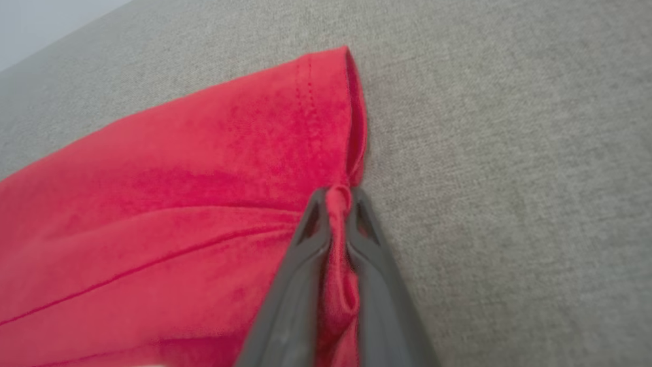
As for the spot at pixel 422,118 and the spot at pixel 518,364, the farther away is the spot at pixel 422,118.
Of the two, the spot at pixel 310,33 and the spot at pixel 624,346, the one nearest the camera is the spot at pixel 624,346.
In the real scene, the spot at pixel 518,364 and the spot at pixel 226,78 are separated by fourteen centimetres, point to point.
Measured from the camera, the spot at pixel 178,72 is fifteen centimetres away.
